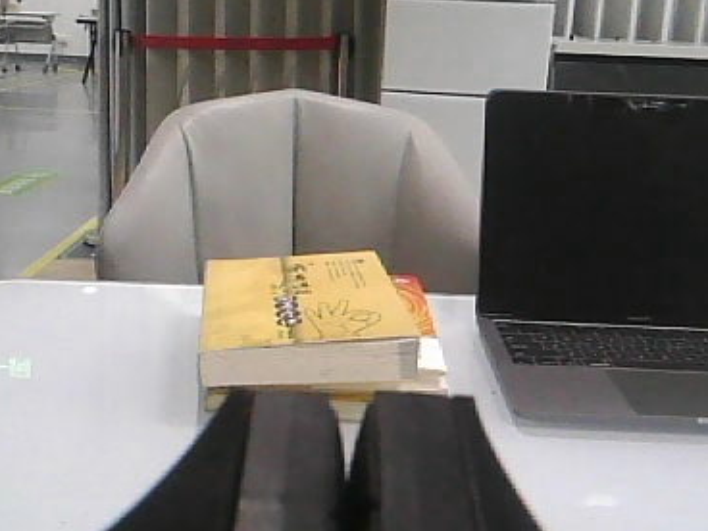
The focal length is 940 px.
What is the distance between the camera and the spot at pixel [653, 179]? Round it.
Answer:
about 84 cm
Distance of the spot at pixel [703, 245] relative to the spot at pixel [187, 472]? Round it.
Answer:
about 82 cm
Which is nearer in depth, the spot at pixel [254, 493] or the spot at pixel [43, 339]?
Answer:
the spot at pixel [254, 493]
